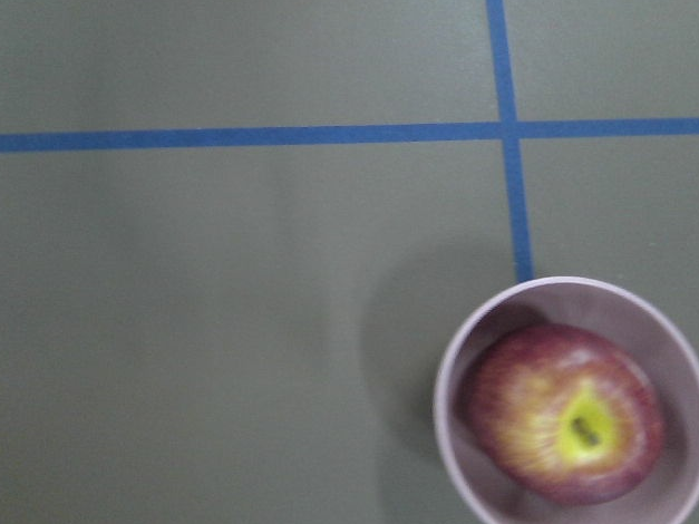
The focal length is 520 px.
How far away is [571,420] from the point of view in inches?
8.94

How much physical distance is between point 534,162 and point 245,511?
0.773ft

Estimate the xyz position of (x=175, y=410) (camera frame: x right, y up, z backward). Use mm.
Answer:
(-87, -75, -259)

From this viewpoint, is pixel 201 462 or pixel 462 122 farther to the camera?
pixel 462 122

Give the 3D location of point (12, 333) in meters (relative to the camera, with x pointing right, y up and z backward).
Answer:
(-0.169, -0.036, -0.258)

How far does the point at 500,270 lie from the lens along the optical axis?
275 mm

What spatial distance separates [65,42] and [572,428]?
0.317 meters

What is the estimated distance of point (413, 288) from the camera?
0.272 m

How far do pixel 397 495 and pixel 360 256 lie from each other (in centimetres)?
12.2

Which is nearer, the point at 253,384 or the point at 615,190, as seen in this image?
the point at 253,384

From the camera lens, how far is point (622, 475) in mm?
225

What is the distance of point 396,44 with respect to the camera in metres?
0.284

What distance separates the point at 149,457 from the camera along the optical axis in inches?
10.10

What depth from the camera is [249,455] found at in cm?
25.9

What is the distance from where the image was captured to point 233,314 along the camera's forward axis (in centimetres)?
26.6

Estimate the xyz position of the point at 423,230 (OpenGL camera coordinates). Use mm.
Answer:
(39, 17, -275)

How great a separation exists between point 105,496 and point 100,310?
9.2 centimetres

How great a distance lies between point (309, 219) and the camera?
272 mm

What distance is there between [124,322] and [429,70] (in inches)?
8.23

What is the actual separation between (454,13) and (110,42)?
0.613ft

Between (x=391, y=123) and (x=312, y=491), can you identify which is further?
(x=391, y=123)
